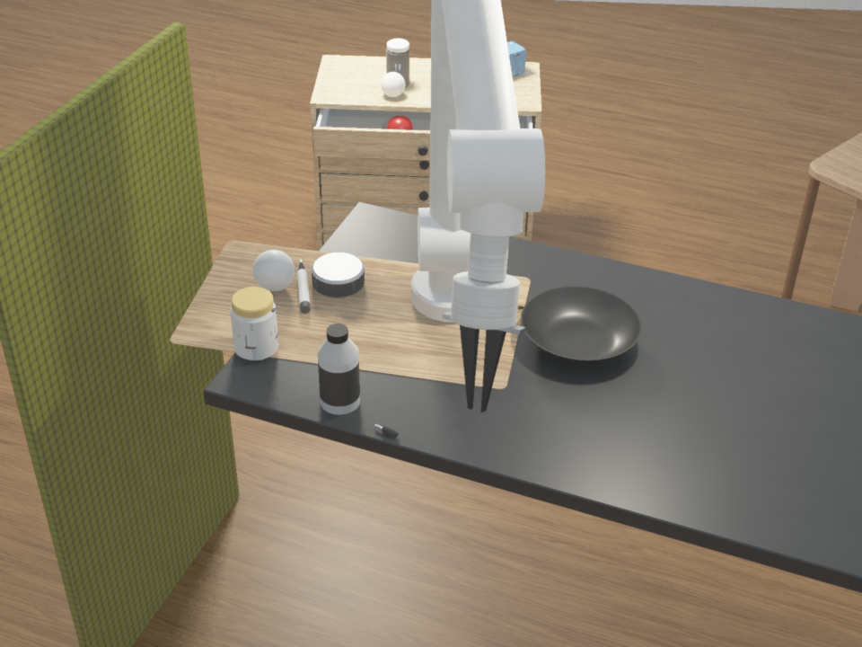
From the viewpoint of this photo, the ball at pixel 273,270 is 1.91 meters away.
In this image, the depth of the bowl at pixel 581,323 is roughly 1.90 meters.
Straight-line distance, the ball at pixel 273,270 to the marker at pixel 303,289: 0.06 meters.
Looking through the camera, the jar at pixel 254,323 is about 1.77 meters away.
